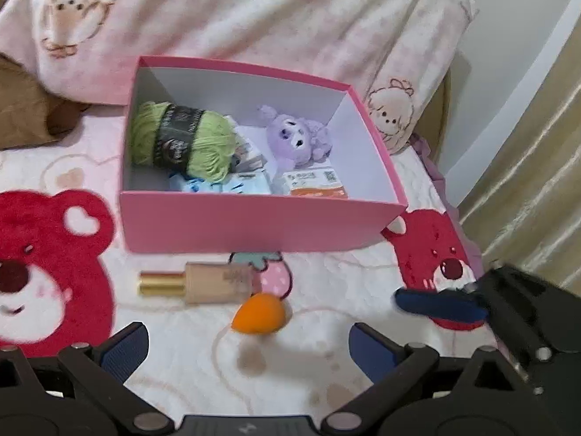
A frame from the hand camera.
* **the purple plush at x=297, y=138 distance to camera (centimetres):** 41.6
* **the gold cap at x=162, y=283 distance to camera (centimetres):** 30.5
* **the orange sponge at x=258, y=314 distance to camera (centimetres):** 30.5
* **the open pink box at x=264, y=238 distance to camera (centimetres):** 33.5
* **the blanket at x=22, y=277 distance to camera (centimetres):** 27.6
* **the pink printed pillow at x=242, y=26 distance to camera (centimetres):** 33.8
